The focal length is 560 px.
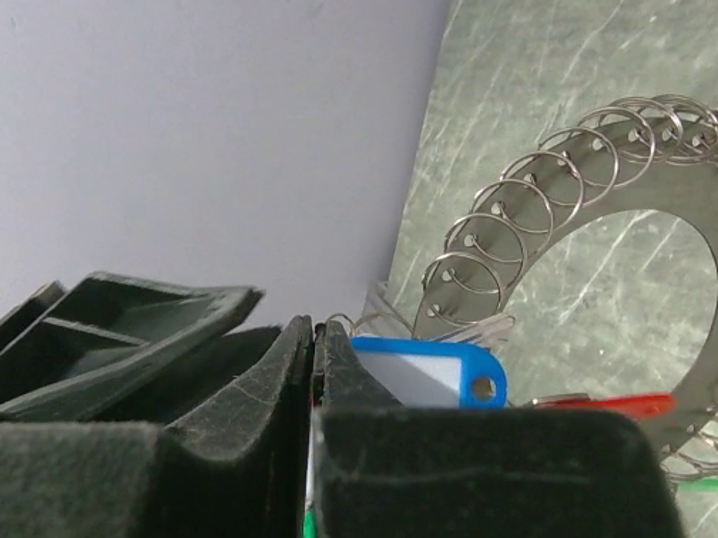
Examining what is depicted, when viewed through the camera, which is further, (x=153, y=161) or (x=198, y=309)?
(x=153, y=161)

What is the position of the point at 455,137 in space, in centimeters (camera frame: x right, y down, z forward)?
(10.7, -14.7, 62.6)

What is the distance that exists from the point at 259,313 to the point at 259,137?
0.774 ft

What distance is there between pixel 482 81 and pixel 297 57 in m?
0.215

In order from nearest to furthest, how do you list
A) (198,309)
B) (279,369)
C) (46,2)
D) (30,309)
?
1. (279,369)
2. (198,309)
3. (30,309)
4. (46,2)

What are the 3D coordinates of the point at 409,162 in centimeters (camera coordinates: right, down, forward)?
(6.7, -14.1, 74.5)

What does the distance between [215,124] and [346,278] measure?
0.896 feet

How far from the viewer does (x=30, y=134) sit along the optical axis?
0.572m

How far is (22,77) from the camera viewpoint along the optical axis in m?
0.551

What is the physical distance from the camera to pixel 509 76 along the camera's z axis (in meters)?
0.543

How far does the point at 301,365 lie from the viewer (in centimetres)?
11.1

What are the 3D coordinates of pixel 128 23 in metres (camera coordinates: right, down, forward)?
(-0.240, -0.257, 0.569)

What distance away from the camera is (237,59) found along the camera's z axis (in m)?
0.620

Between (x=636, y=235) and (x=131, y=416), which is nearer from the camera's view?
(x=131, y=416)

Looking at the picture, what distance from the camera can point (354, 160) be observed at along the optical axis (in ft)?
2.349

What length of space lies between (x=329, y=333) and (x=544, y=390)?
0.394m

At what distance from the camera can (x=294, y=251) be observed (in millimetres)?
736

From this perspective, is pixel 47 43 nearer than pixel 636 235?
No

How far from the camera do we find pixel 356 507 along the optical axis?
1.31 inches

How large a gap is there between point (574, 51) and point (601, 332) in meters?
0.232

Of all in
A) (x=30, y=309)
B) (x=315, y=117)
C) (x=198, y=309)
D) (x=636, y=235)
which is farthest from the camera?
(x=315, y=117)

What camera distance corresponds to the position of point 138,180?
63.0 centimetres

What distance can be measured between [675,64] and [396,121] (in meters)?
0.377
